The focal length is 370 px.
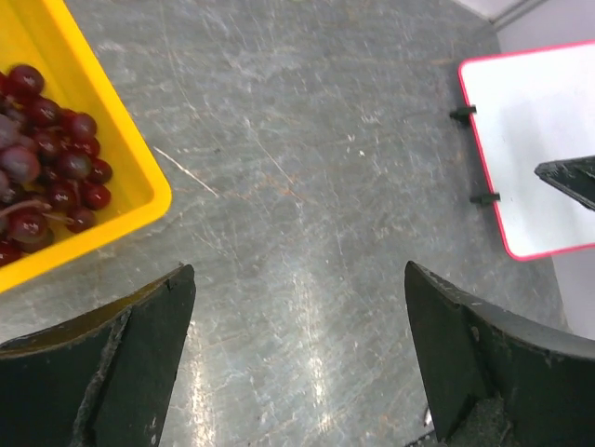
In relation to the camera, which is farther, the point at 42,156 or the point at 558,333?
the point at 42,156

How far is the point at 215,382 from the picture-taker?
0.306m

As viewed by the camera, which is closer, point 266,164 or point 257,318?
point 257,318

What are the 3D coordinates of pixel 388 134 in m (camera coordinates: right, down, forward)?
(0.118, -0.125, 0.507)

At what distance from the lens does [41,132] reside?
235 millimetres

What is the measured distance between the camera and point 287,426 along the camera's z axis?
33.4 centimetres

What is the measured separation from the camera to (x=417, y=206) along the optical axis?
512 millimetres

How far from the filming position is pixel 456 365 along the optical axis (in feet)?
0.321

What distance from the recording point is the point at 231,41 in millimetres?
387

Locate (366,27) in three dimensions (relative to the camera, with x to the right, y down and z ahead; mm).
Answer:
(93, -288, 531)

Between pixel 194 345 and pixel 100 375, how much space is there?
0.775 feet

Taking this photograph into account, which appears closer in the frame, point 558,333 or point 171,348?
point 558,333

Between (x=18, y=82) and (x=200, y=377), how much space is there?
0.813ft

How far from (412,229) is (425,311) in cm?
38.7

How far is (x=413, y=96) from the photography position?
0.561 m

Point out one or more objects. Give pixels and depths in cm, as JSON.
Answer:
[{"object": "yellow tray", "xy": [120, 186], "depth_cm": 28.6}]

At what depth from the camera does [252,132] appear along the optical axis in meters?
0.379

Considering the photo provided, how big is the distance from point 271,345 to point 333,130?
259mm
